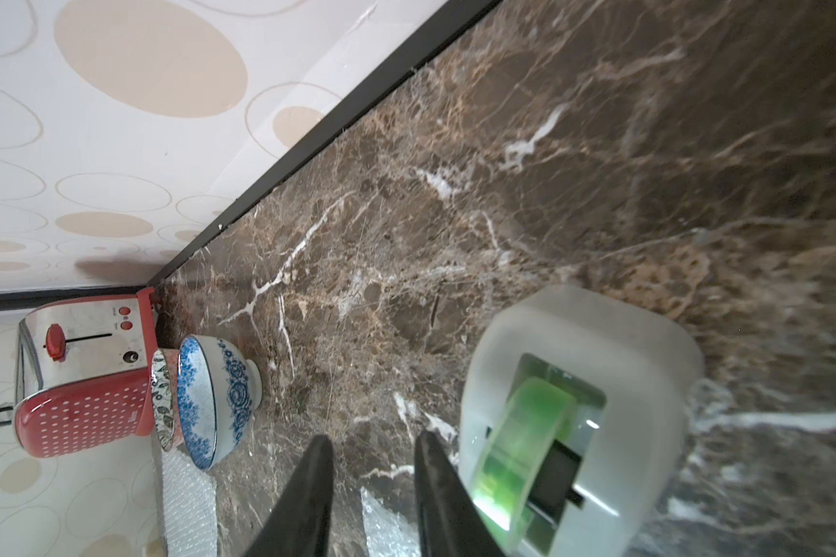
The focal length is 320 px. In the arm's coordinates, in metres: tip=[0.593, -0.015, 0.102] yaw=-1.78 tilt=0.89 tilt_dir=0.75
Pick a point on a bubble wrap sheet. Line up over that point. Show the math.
Bubble wrap sheet: pixel (391, 536)
Going straight down, the gripper lands at: (499, 382)
Error right in the image ≈ -0.068 m
Error up in the image ≈ -0.105 m
Image right, in the arm's axes = (cos(yaw), sin(yaw)) = (cos(-1.78), sin(-1.78)) = (-0.208, -0.978)
Image up, in the arm's axes = (-sin(yaw), cos(yaw)) = (0.978, -0.208)
Move = error right * image right + error up * image up = -0.068 * (-0.208, -0.978) + (-0.105) * (0.978, -0.208) = (-0.089, 0.088) m
Goal = tip + move = (0.593, -0.015) + (-0.089, 0.088) = (0.504, 0.073) m
Distance to move = sqrt((-0.089)^2 + 0.088^2) = 0.125 m
Lined up already (within 0.02 m)? 0.125 >= 0.02, so no
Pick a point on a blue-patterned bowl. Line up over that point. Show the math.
Blue-patterned bowl: pixel (218, 379)
Going straight down, the gripper lands at: (499, 382)
Error right in the image ≈ -0.222 m
Error up in the image ≈ -0.039 m
Image right, in the arm's axes = (cos(yaw), sin(yaw)) = (cos(-1.78), sin(-1.78)) = (-0.208, -0.978)
Image up, in the arm's axes = (-sin(yaw), cos(yaw)) = (0.978, -0.208)
Move = error right * image right + error up * image up = -0.222 * (-0.208, -0.978) + (-0.039) * (0.978, -0.208) = (0.008, 0.225) m
Goal = tip + move = (0.593, -0.015) + (0.008, 0.225) = (0.601, 0.210) m
Distance to move = sqrt(0.008^2 + 0.225^2) = 0.225 m
Lined up already (within 0.02 m)? 0.225 >= 0.02, so no
